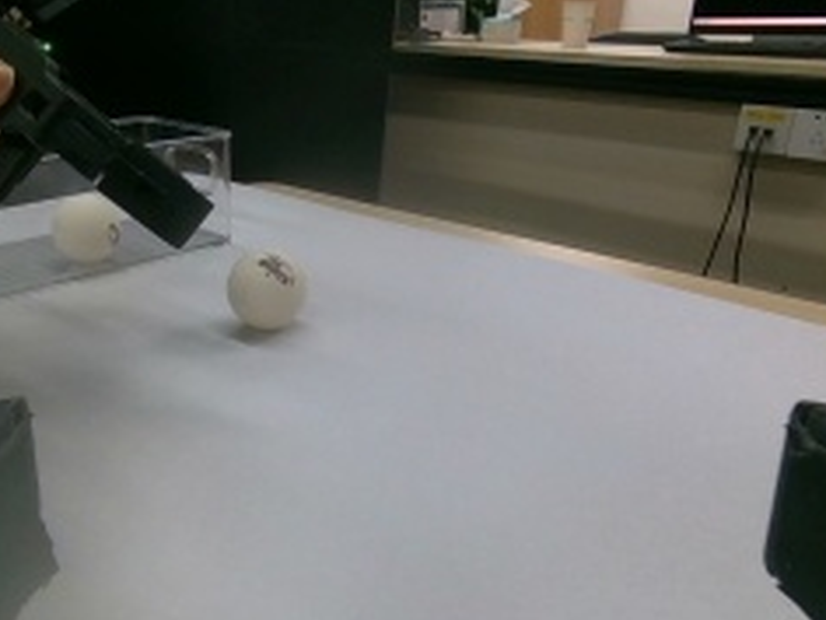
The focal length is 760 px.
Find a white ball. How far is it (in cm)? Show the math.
Position in the image: (267, 278)
Edges: (229, 290), (306, 290)
Span in the image = 306 - 229 = 77 px
Actual span ≈ 3.7 cm
Depth = focal length * actual span / span in the image = 760 * 3.7 / 77 = 36.5 cm
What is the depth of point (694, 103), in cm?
140.7
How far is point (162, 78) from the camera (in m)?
1.02
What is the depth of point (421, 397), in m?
0.32
